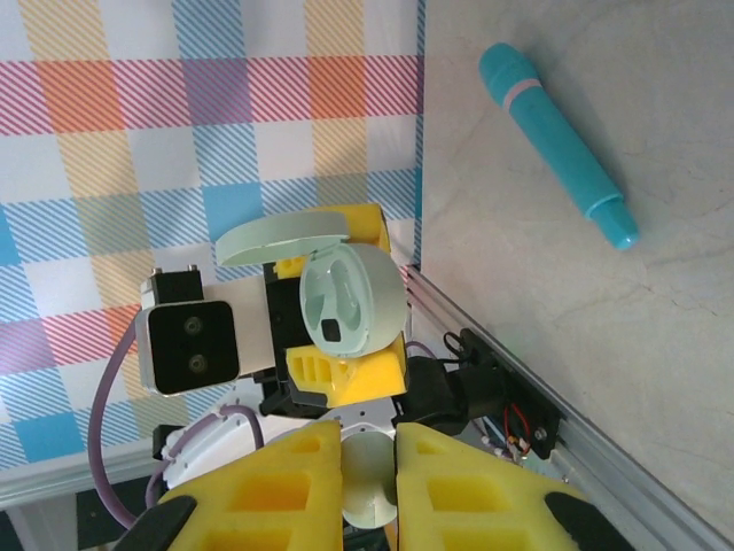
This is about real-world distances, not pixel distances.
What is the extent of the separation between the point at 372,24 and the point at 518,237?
0.403m

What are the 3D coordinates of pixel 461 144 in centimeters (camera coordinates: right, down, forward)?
(13.0, -17.3, 58.5)

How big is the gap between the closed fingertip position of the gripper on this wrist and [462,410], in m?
0.455

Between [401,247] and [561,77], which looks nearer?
[561,77]

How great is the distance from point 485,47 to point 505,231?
0.207 meters

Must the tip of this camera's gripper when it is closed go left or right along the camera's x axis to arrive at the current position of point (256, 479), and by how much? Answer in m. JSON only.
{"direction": "left", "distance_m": 0.018}

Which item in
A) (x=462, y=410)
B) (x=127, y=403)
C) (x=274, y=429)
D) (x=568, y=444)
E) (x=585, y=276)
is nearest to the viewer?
(x=274, y=429)

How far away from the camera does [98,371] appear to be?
72.8 centimetres

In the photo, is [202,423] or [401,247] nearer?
[202,423]

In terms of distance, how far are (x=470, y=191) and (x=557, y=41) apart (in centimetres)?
20.9

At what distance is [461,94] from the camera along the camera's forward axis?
568 millimetres

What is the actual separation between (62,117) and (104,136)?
5.3cm

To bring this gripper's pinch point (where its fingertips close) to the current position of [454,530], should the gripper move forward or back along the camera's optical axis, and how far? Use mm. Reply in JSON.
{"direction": "back", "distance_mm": 36}

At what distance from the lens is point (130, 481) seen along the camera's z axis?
81.6 centimetres

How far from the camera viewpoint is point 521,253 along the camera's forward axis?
495 mm

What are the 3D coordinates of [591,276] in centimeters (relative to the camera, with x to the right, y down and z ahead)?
(20.5, -0.1, 40.0)

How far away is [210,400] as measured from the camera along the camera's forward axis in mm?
795

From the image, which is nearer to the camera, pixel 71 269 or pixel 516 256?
pixel 516 256

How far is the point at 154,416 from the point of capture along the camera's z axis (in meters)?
0.782

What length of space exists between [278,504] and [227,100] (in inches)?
26.19

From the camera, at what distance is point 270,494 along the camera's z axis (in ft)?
0.234

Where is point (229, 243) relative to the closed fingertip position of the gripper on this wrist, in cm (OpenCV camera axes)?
(-4.5, -4.6, 5.6)

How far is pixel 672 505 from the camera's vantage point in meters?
0.350

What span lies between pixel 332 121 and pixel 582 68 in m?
0.400

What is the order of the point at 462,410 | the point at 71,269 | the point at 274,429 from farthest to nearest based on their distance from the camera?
the point at 71,269, the point at 462,410, the point at 274,429

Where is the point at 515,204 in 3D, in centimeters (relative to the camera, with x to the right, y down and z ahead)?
(16.9, -7.9, 49.4)

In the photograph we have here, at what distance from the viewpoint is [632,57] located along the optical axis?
331 mm
